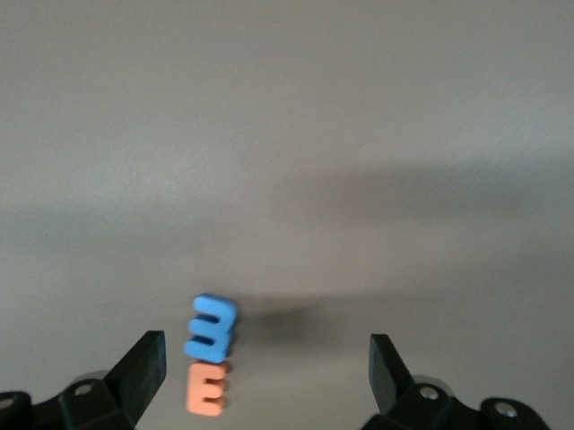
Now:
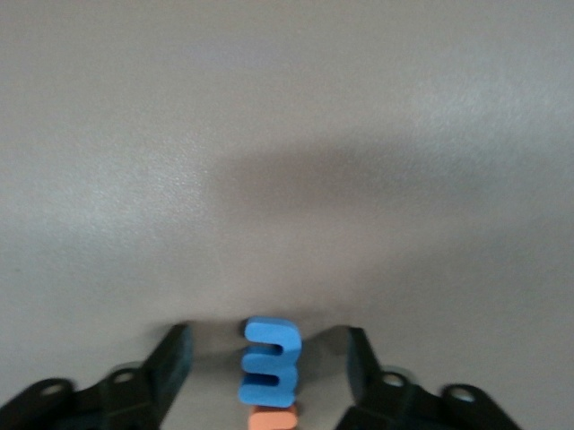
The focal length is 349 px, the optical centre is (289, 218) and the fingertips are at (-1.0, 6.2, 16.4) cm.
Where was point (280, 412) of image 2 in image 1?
[212, 366]
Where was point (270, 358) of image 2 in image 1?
[209, 325]
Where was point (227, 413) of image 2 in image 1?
[174, 360]
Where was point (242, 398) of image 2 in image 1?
[186, 352]
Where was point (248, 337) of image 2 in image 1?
[195, 307]
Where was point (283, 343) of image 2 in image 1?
[220, 315]
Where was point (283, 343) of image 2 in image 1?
[220, 315]
